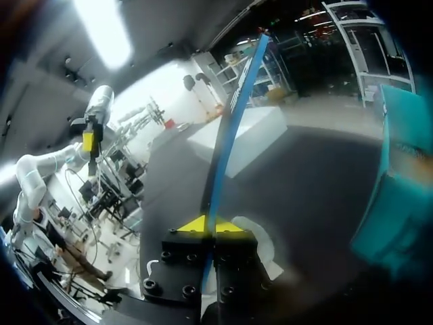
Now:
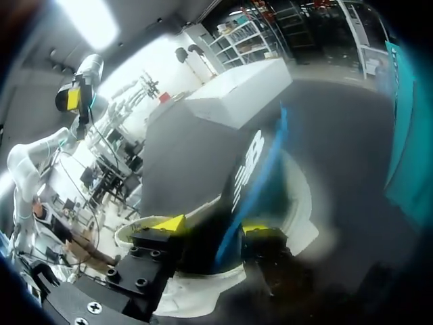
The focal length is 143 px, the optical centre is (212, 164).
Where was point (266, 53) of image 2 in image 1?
[269, 85]
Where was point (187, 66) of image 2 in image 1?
[193, 94]
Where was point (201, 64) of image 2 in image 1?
[208, 93]
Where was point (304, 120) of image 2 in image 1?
[290, 174]
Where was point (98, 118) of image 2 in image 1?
[106, 148]
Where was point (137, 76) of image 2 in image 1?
[144, 102]
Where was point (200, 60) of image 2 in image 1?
[207, 89]
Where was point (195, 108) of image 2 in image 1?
[196, 149]
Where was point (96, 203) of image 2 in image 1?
[92, 217]
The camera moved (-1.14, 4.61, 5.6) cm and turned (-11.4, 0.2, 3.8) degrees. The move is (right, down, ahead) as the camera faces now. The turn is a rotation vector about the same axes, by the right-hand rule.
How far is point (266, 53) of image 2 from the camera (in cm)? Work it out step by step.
Same point in image 1: (269, 85)
Lens distortion: too large to triangulate
Depth ≈ 239.3 cm
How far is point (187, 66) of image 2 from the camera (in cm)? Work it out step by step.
Same point in image 1: (193, 94)
Lens distortion: too large to triangulate
Depth ≈ 379.9 cm
